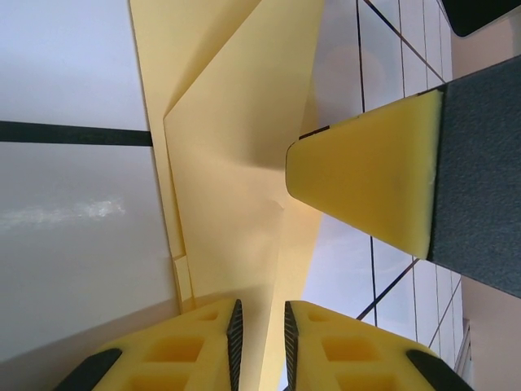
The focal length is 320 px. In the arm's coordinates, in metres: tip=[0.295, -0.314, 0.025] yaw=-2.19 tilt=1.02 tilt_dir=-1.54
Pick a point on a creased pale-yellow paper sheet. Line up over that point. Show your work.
Creased pale-yellow paper sheet: at (234, 121)
Where the gripper would land: (221, 305)
Error right in the picture ≈ -0.001 m
Error up in the picture ≈ 0.060 m
Picture right, in the arm's axes = (cos(yaw), sin(yaw)) = (cos(-2.19), sin(-2.19)) = (-0.580, -0.814)
Picture up, in the arm's axes = (-sin(yaw), cos(yaw)) = (0.814, -0.580)
Move = error right × picture right + error up × picture up = -0.001 × (-0.580, -0.814) + 0.060 × (0.814, -0.580) = (0.049, -0.034) m
New position = tip + move = (0.295, -0.314) + (0.049, -0.034) = (0.344, -0.348) m
Length of the move = √(0.049² + (-0.034)²) = 0.060 m
Lined up to begin with (within 0.02 m)? 0.060 ≥ 0.02, so no
